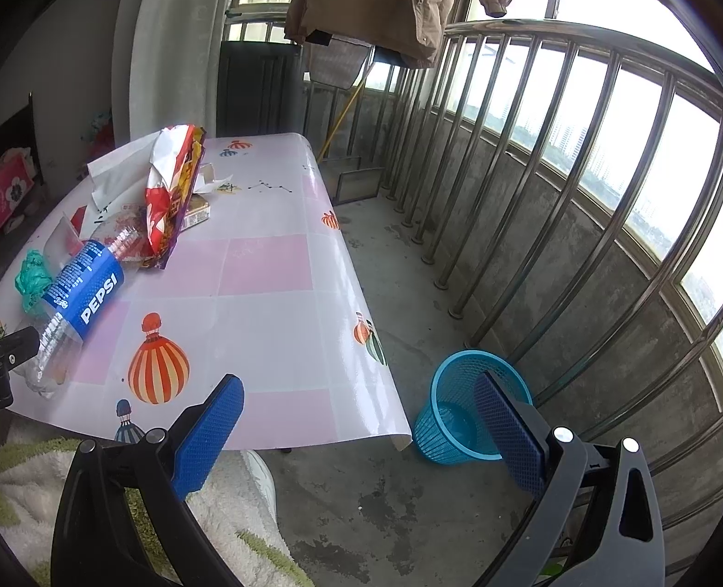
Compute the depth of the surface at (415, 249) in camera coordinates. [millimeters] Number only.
1267
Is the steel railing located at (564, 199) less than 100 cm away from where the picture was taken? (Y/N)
Y
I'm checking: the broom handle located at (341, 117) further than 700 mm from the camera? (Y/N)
Y
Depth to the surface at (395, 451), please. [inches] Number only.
24.1
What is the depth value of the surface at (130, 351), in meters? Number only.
0.182
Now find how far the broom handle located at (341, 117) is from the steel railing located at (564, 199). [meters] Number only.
1.205
